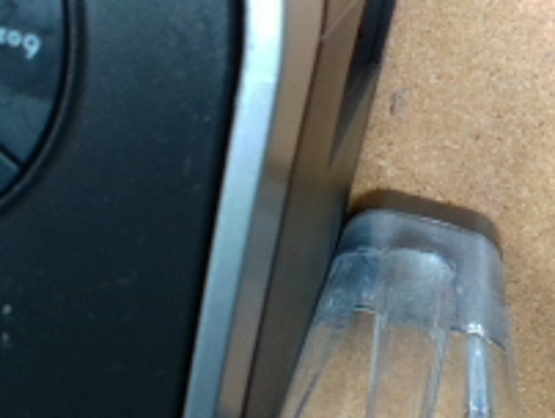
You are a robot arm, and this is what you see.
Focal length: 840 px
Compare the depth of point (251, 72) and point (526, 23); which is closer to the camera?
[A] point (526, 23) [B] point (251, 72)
B
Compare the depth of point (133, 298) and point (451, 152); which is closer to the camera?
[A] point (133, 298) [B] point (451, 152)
A
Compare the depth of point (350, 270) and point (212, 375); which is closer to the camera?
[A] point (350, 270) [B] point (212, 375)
B
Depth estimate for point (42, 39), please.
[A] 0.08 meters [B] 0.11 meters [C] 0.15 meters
B
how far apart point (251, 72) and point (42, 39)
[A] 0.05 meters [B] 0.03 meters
B
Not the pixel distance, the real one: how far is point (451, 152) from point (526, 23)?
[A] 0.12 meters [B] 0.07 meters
B
